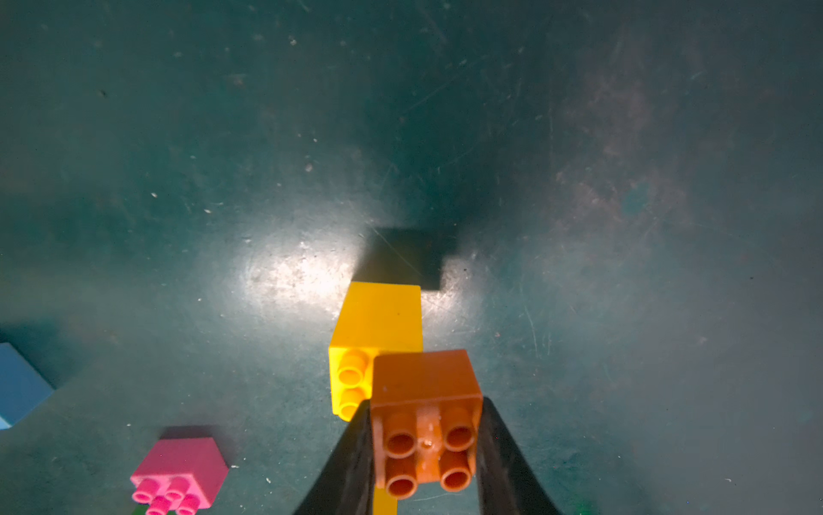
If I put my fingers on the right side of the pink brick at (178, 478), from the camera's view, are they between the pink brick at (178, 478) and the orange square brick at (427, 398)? yes
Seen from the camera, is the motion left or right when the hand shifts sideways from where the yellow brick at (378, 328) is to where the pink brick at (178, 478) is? left
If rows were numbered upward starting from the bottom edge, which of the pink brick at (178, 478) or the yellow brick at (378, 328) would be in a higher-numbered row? the yellow brick
